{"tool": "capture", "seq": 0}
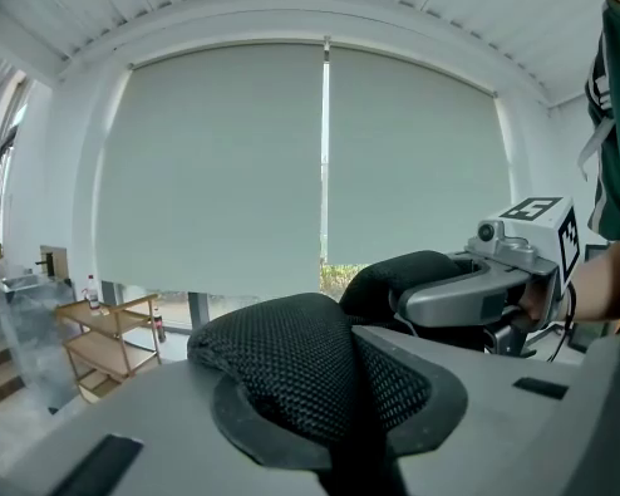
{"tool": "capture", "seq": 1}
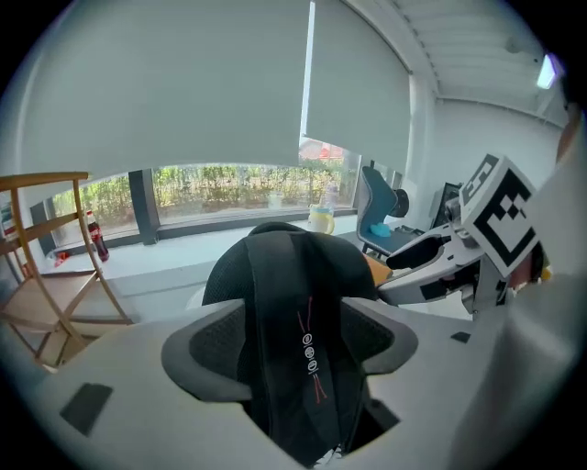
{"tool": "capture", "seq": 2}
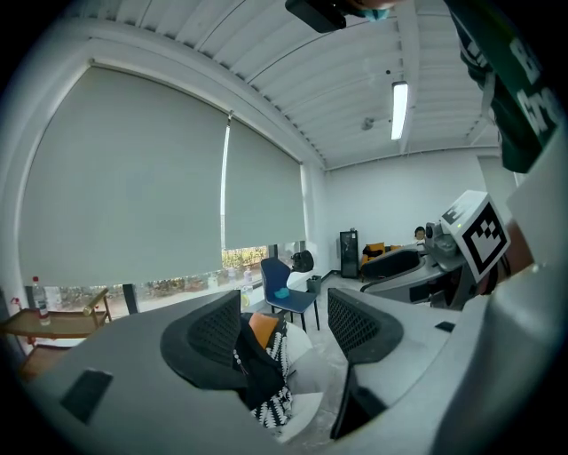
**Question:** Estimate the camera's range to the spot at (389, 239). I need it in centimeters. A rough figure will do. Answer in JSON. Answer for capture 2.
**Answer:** {"answer_cm": 284}

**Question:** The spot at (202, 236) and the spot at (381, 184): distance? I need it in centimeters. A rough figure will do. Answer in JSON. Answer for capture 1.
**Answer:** {"answer_cm": 117}

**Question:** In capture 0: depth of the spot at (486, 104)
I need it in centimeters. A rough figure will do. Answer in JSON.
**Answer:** {"answer_cm": 110}

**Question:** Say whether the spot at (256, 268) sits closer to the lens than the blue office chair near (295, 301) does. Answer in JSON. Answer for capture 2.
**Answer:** {"answer": false}

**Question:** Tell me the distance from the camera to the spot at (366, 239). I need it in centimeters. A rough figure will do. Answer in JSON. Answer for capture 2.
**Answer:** {"answer_cm": 313}

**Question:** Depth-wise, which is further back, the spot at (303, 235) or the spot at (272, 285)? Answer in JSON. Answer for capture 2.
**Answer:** {"answer": "spot at (303, 235)"}

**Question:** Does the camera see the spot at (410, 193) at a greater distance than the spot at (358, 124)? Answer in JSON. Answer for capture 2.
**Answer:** {"answer": true}

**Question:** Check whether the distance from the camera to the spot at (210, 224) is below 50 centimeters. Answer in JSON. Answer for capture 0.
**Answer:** {"answer": false}

